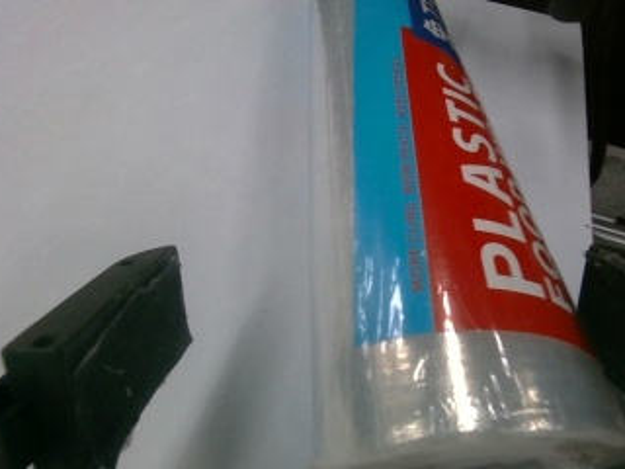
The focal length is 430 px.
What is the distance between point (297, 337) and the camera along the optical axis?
13.1 centimetres

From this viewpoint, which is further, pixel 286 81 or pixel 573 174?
pixel 286 81

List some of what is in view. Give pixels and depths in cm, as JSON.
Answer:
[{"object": "roll", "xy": [452, 243], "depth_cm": 8.3}]

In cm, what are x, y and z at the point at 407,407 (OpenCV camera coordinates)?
(1.6, 2.8, 6.8)

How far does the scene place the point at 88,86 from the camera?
0.685ft

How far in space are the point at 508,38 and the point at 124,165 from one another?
0.248 metres

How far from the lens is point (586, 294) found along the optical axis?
0.268ft

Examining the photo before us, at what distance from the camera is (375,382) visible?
73 mm

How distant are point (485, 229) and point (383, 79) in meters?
0.056

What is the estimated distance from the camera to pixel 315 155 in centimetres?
18.2

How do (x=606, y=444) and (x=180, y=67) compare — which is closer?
(x=606, y=444)

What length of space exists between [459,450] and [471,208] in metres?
0.048

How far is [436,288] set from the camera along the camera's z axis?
0.078 m

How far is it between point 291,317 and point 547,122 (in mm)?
172

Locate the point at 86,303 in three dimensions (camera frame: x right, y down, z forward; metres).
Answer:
(-0.036, 0.011, 0.069)

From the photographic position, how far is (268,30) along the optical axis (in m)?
0.257

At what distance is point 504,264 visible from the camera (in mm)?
81

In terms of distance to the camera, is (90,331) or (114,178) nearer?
(90,331)
